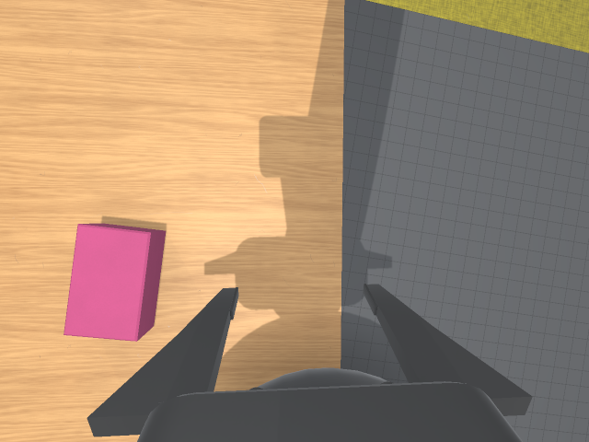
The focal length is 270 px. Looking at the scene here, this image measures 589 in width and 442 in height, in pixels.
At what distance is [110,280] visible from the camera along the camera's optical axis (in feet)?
0.560

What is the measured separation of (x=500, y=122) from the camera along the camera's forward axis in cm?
22.0

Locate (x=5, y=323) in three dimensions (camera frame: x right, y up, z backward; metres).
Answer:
(-0.202, -0.072, -0.191)

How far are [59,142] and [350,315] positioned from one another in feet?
0.806

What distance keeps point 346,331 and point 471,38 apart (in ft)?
0.826

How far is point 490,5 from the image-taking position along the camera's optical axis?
3.620 feet

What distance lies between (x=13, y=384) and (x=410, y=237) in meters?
0.307

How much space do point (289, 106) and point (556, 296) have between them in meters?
0.266

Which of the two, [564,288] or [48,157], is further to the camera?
[564,288]

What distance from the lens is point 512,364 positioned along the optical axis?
22.3 cm

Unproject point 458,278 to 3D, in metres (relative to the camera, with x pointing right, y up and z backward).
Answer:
(0.131, -0.046, -0.218)

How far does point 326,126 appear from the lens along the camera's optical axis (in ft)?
0.684

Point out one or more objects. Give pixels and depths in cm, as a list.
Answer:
- block (114, 282): 17.1 cm

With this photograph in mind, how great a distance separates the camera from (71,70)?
193 millimetres

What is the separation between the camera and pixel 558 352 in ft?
0.742

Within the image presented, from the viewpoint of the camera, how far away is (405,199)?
21.4cm
